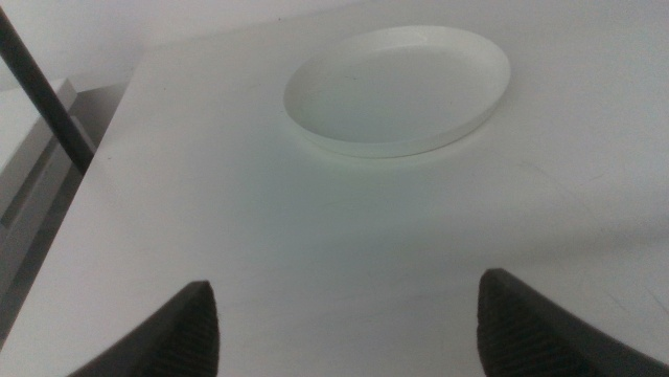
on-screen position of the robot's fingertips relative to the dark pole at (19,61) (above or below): Below.
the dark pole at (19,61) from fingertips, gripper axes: 10in left, 1in up, 11in forward.
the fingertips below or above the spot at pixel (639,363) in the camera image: Above.
